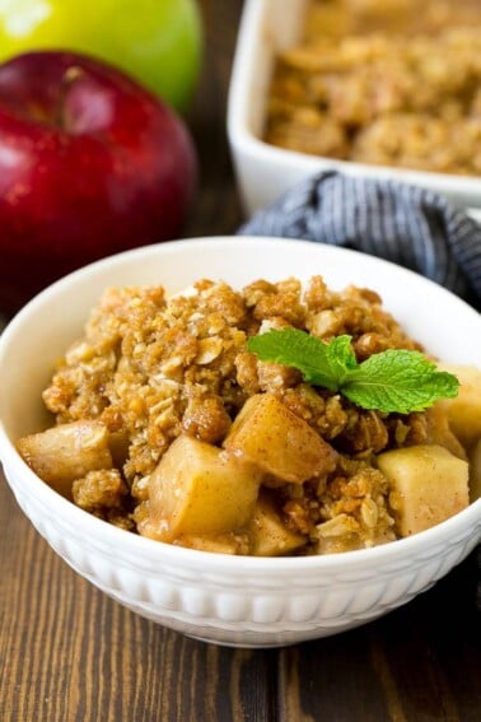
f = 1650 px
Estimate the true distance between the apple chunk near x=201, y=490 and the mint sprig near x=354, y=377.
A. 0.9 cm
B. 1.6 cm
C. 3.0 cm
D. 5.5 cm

D

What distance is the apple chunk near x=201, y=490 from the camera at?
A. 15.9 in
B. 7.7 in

A

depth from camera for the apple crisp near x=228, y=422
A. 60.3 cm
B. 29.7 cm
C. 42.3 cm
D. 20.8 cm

C

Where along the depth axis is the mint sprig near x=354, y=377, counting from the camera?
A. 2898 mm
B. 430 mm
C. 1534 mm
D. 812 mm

B

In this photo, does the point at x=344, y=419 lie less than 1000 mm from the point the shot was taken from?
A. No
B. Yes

B

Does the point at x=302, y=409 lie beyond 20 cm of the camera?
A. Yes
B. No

A

